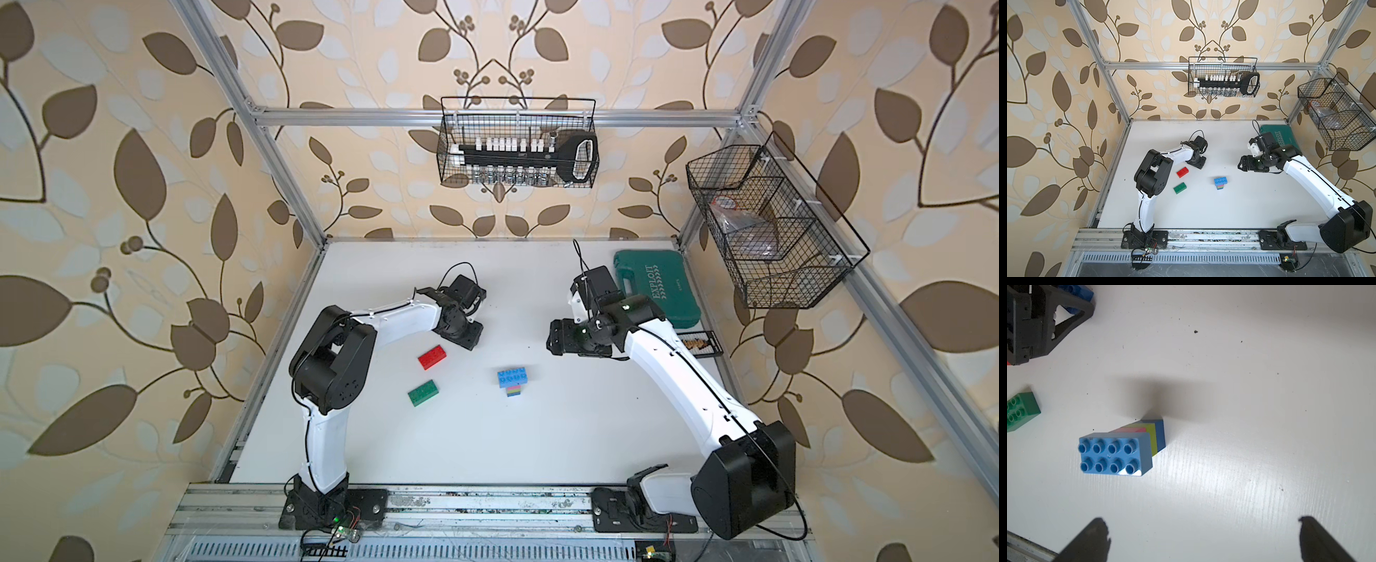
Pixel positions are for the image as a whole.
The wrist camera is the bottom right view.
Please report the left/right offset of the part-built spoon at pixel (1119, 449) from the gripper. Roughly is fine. 70mm left
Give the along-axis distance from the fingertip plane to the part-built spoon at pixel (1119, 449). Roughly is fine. 104mm
